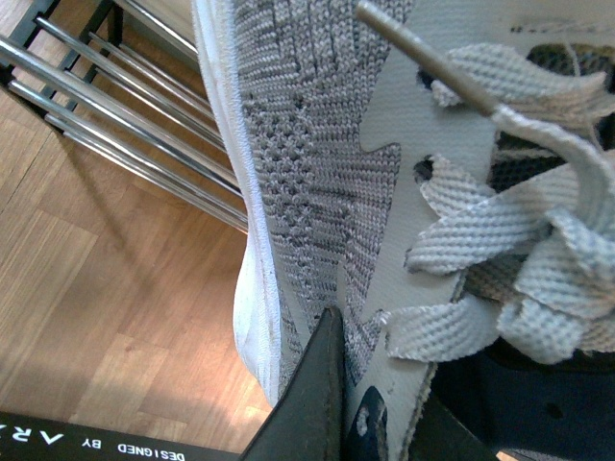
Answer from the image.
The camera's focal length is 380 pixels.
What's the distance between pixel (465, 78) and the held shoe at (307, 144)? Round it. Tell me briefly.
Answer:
The held shoe at (307, 144) lies at a distance from pixel (465, 78) of about 4 centimetres.
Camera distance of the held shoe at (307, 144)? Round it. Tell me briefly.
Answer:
In camera coordinates, the held shoe at (307, 144) has a depth of 9 centimetres.
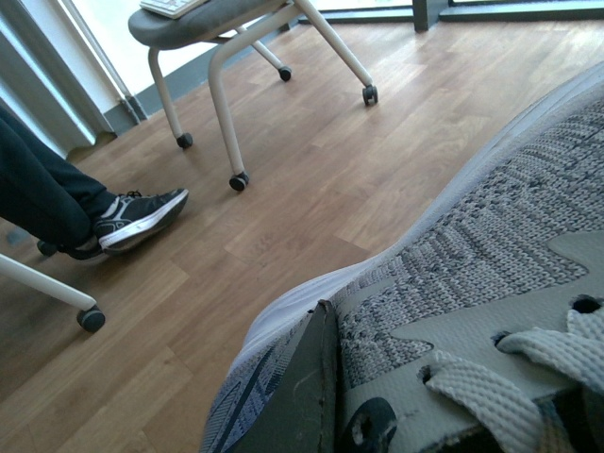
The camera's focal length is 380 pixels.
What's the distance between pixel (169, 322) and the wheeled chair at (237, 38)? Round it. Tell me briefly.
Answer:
The wheeled chair at (237, 38) lies at a distance from pixel (169, 322) of about 63 centimetres.
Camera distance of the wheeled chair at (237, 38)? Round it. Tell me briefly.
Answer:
In camera coordinates, the wheeled chair at (237, 38) has a depth of 81 centimetres.
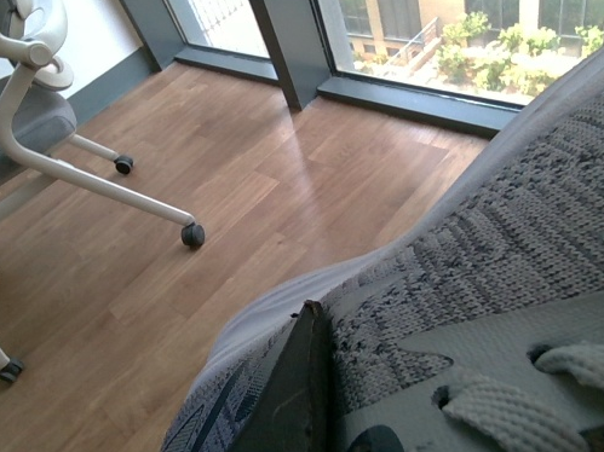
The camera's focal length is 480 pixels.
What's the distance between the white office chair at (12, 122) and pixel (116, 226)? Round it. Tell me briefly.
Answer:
Pixel (116, 226) lies at a distance from the white office chair at (12, 122) of about 59 centimetres.
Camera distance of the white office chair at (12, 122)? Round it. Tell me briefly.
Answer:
In camera coordinates, the white office chair at (12, 122) has a depth of 79 centimetres.
